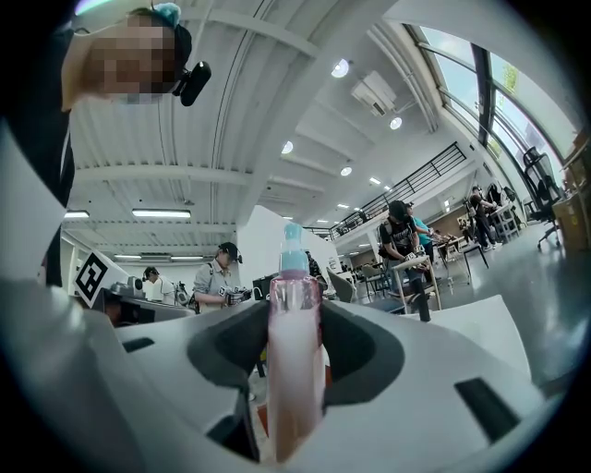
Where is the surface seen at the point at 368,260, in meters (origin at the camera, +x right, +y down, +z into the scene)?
(3.740, 1.359, 6.510)

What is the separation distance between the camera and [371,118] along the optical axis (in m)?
3.948

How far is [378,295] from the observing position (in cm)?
299.0

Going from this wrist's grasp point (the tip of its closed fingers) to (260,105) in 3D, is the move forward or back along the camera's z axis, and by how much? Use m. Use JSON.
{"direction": "forward", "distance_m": 1.103}

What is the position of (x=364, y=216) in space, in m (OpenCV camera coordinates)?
(3.307, -0.838, 6.227)

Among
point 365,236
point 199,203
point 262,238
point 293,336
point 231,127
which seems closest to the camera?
point 293,336

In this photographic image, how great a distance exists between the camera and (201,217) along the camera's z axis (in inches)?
115.04

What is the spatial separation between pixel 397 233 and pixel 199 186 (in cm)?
301.1

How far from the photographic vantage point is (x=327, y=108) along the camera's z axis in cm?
363.6

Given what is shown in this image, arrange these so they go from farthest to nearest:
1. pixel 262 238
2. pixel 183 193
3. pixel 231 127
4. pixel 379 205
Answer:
pixel 379 205, pixel 262 238, pixel 183 193, pixel 231 127

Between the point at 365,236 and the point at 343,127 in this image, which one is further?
the point at 365,236

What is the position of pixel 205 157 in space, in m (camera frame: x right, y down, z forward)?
(-1.271, -1.090, 1.634)

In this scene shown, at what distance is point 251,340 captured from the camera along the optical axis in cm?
7.4

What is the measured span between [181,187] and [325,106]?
4756mm

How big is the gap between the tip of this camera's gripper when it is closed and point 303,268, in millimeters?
29

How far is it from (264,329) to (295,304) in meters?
0.034

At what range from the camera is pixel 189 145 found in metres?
1.380

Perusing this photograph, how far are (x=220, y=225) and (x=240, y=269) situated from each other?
1.316m

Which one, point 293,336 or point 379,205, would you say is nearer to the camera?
point 293,336

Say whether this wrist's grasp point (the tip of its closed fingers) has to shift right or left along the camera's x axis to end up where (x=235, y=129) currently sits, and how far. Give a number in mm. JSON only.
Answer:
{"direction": "left", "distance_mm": 721}

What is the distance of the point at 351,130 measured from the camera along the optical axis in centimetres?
454.1

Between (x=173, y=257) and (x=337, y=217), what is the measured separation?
7.914 m

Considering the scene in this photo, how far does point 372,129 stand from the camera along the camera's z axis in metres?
4.426

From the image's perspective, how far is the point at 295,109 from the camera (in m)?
1.184

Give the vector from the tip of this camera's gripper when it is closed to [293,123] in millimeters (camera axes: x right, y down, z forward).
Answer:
(-13, -1296, 1214)

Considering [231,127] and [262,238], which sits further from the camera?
[262,238]

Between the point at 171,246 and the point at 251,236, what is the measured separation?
9.295ft
